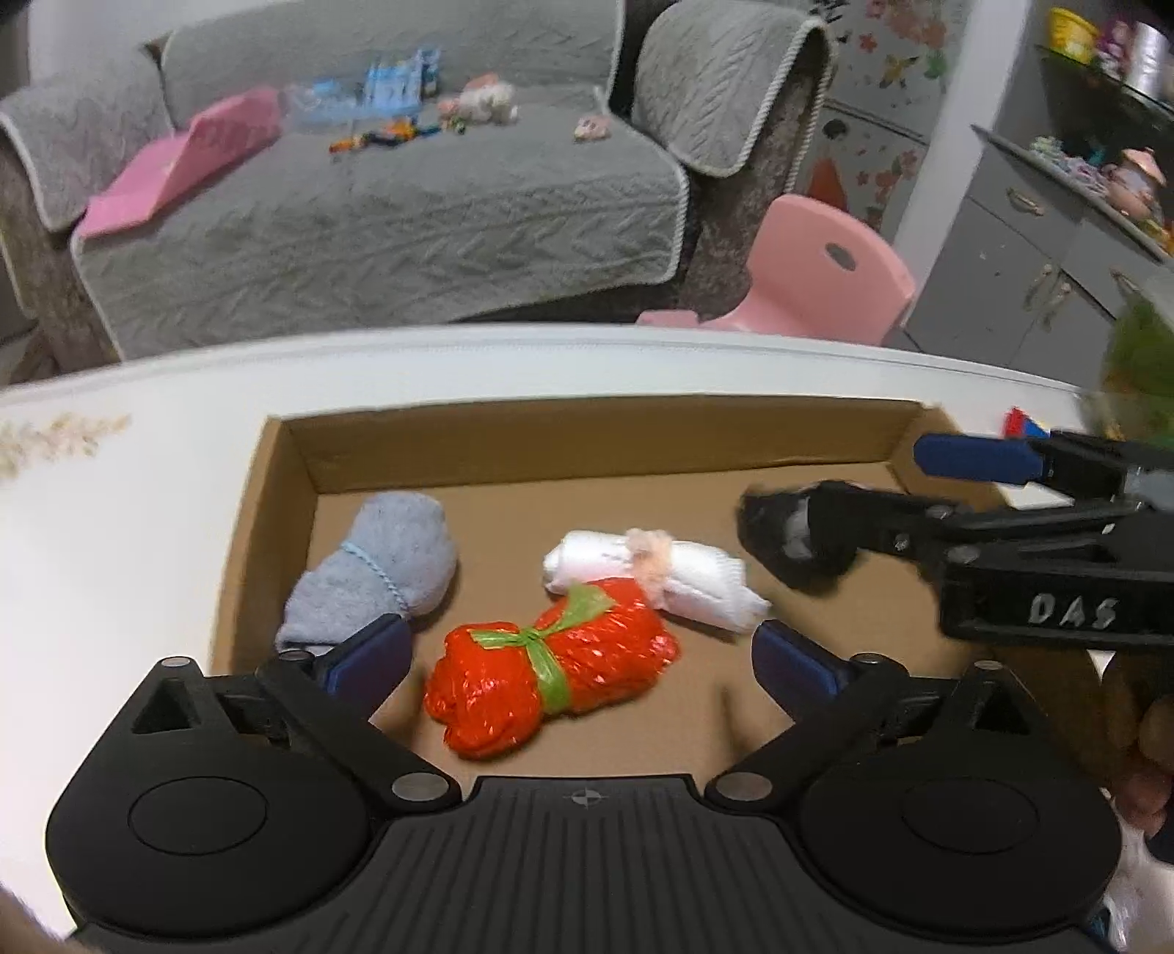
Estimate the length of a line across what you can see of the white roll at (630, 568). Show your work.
True span ≈ 7.5 cm
Edge pixels: (551, 551), (757, 595)
Apparent span = sqrt((757 - 551)^2 + (595 - 551)^2) = 211 px
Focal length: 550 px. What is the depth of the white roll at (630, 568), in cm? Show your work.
Distance = focal length * true span / apparent span = 550 * 7.5 / 211 = 19.5 cm
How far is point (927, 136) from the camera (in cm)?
93.7
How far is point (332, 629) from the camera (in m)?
0.158
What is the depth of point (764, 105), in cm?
69.2
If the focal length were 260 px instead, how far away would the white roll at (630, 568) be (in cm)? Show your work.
Distance = focal length * true span / apparent span = 260 * 7.5 / 211 = 9.2 cm
